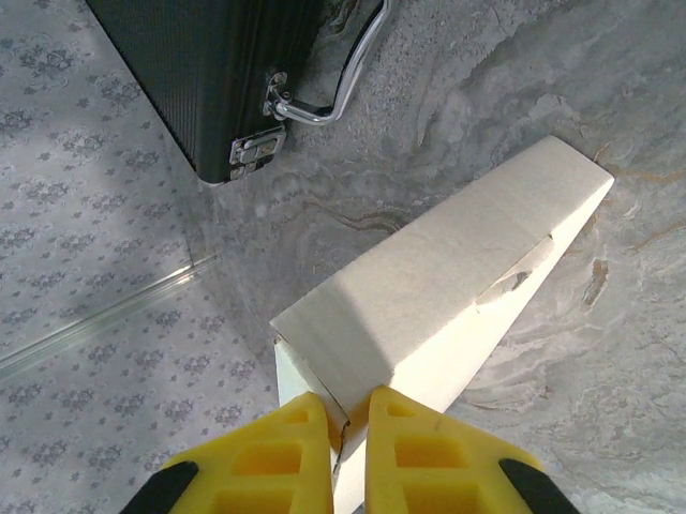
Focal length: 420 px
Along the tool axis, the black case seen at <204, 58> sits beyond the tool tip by 6.6 in.
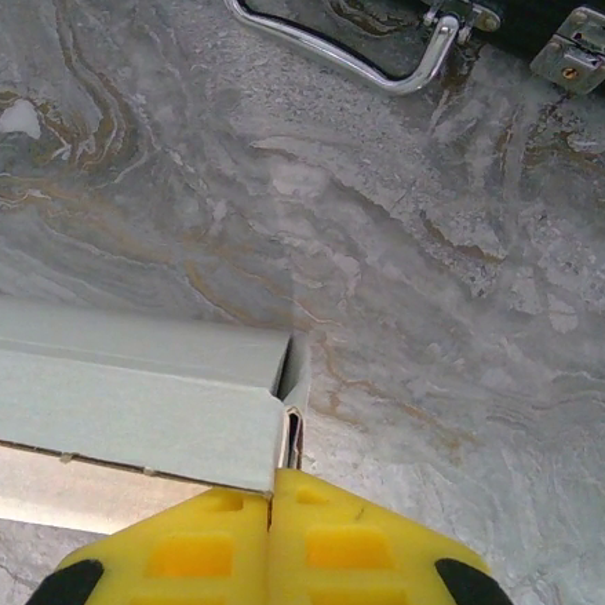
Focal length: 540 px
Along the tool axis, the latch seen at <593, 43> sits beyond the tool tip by 5.8 in.
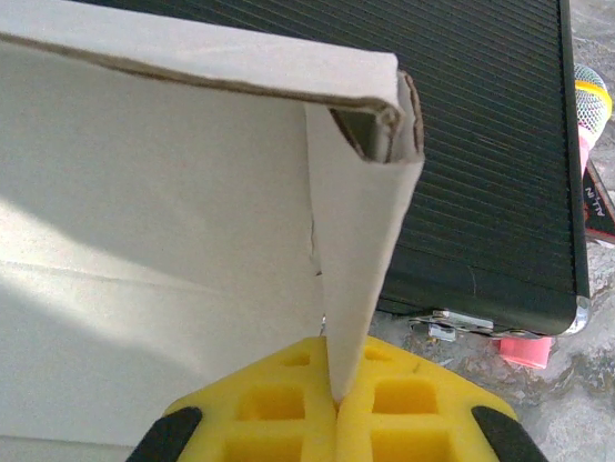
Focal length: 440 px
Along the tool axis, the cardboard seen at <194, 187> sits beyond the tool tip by 1.7 in.
